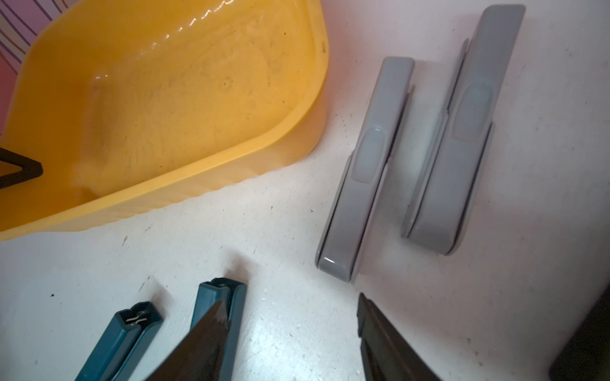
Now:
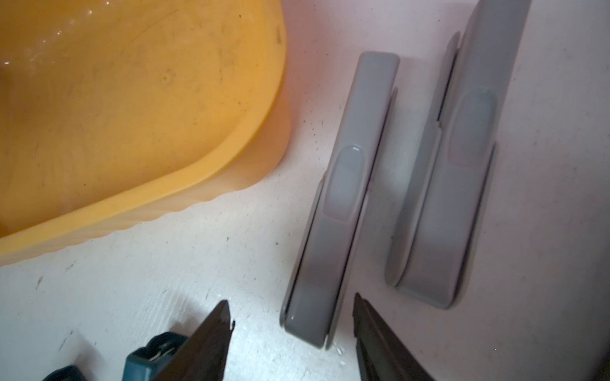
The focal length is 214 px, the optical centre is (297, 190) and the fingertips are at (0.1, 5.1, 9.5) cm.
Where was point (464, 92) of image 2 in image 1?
[467, 84]
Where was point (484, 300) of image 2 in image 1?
[486, 257]
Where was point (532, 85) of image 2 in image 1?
[535, 79]
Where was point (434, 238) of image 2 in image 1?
[439, 197]
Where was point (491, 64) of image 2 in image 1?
[490, 62]
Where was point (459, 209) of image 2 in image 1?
[460, 175]
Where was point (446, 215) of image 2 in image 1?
[449, 179]
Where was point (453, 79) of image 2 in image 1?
[461, 76]
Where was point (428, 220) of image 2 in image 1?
[434, 185]
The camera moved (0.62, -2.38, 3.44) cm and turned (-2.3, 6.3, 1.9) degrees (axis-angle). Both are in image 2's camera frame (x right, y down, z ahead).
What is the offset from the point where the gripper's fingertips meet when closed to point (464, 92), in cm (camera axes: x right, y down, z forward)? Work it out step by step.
In image 1: (467, 84)
Lens distortion: small
Corrected for the turn = (467, 84) rotated by (2.3, -6.3, -1.9) degrees = (431, 77)
Disparity in x = 431 - 464 = -33 px
Pixels from centre = 431 - 297 = 134 px
Depth = (focal length * move right - pixels from centre * move ahead) / disparity = (214 * 0.62 - 134 * 3.44) / (-33) = (132.68 - 460.96) / (-33) = -328.28 / (-33) = 9.9 cm
Right of the camera ~ 7.8 cm
Down from the camera ~ -4.3 cm
From the fingertips = (right, down, depth) - fingertips = (7.8, -4.3, 9.9) - (0.1, 5.1, 9.5) = (7.7, -9.4, 0.4) cm
Between the fingers? no
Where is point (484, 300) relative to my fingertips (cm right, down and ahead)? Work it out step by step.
In image 1: (486, 257)
Lens distortion: small
Corrected for the turn = (486, 257) rotated by (2.3, -6.3, -1.9) degrees = (448, 237)
Disparity in y = 237 - 300 = -63 px
Pixels from centre = 237 - 190 = 47 px
Depth = (focal length * move down - pixels from centre * move ahead) / disparity = (214 * (-2.38) - 47 * 3.44) / (-63) = (-509.32 - 161.68) / (-63) = -671 / (-63) = 10.7 cm
Right of the camera ~ 9.4 cm
Down from the camera ~ 5.1 cm
From the fingertips = (right, down, depth) - fingertips = (9.4, 5.1, 10.7) - (0.1, 5.1, 9.5) = (9.3, 0.0, 1.2) cm
Between the fingers? no
